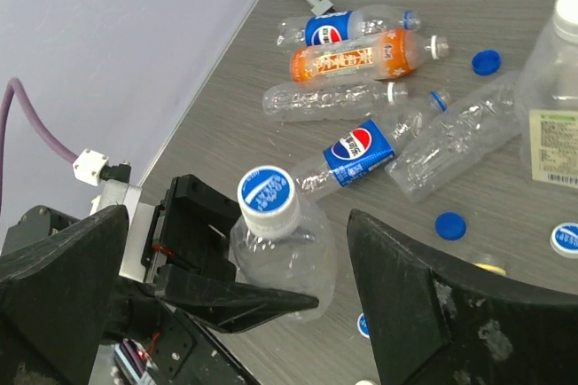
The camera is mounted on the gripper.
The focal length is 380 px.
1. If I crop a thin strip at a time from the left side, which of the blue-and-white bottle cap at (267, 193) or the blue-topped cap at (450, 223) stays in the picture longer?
the blue-topped cap
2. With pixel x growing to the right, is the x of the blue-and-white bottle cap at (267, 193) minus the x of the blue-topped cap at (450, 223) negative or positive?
negative
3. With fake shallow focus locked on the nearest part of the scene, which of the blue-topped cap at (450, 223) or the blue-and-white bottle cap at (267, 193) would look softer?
the blue-topped cap
